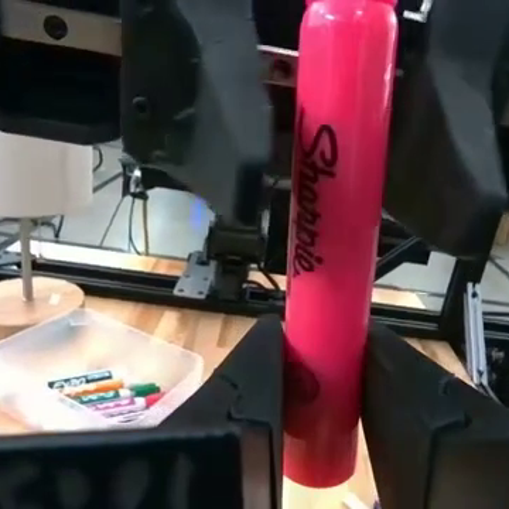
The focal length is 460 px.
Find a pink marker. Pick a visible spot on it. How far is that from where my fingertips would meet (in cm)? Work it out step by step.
Where the fingertips would meet: at (326, 338), depth ≈ 11.0 cm
Pink marker: at (347, 41), depth ≈ 7.2 cm
Forward = object depth - fingertip depth = 7.2 - 11.0 = -3.8 cm
Right of the fingertips ≈ 0.0 cm
Down from the fingertips ≈ -5.3 cm
Distance = sqrt(forward^2 + right^2 + down^2) = sqrt((-3.8)^2 + 0.0^2 + (-5.3)^2) = 6.5 cm
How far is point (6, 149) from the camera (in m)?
0.464
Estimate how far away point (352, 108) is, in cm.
7.5
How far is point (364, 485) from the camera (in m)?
0.439
